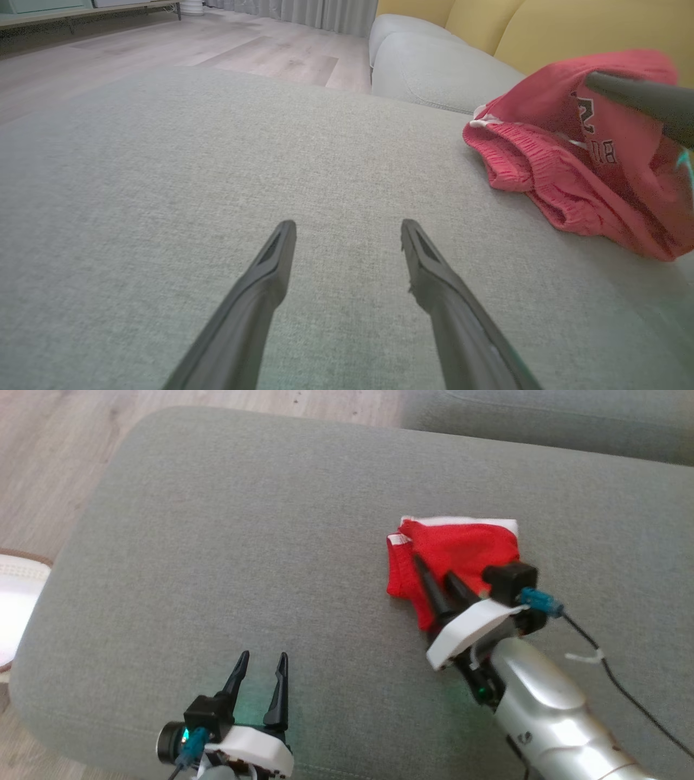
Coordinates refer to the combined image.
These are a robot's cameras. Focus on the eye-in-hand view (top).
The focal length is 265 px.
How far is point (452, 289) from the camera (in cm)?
7.4
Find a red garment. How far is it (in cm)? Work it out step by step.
Location: (569, 163)
Edges: (564, 61), (587, 235)
Span in the image = sqrt((587 - 564)^2 + (235 - 61)^2) = 176 px
Physical span: about 13.3 cm
Distance from the camera = focal length * physical span / span in the image = 265 * 13.3 / 176 = 20.0 cm
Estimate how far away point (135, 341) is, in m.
0.115
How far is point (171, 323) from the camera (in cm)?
12.2
